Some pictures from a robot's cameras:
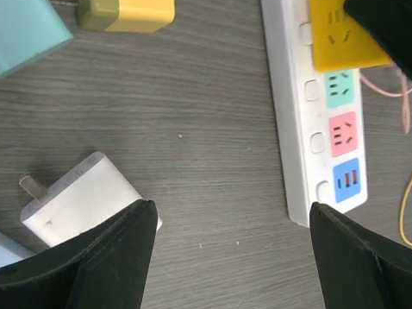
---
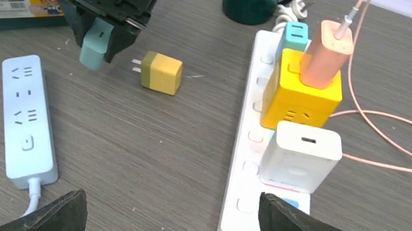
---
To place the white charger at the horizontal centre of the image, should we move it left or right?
left
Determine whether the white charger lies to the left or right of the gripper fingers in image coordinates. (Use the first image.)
left
